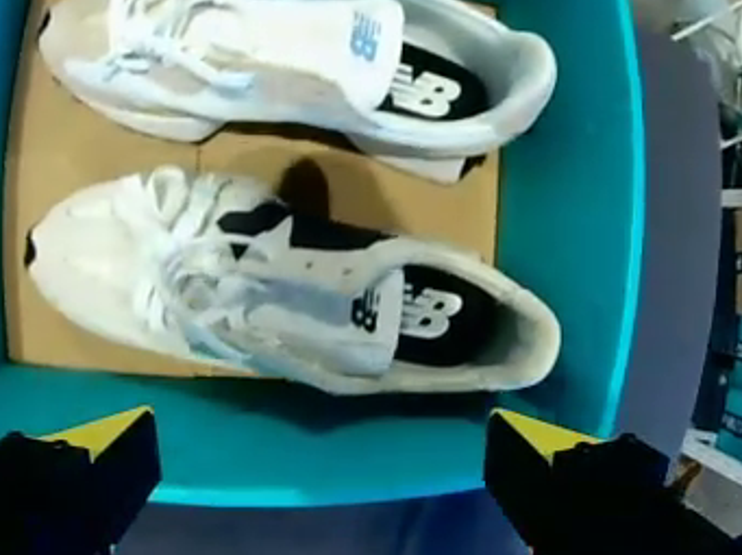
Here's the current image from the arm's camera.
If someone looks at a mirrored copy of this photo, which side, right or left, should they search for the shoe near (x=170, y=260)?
Right.
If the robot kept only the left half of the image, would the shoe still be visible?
Yes.
